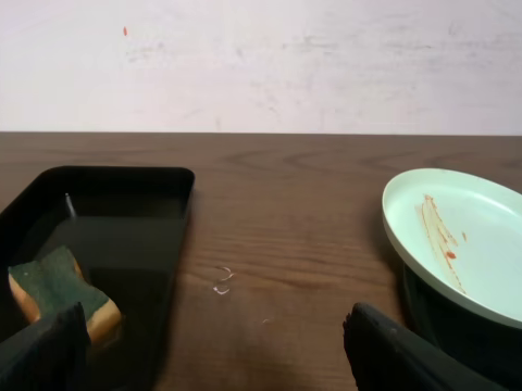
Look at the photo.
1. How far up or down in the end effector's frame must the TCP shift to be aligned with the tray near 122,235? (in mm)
The gripper's vertical error to the tray near 122,235, expressed in its own frame, is 133 mm down.
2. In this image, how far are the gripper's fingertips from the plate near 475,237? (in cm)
Close to 35 cm.
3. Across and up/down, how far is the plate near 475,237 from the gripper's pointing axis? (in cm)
Go 25 cm to the right and 11 cm down.
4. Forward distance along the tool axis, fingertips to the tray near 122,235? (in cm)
Estimated 25 cm.
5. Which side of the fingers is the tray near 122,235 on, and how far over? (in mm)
Approximately 100 mm to the left.
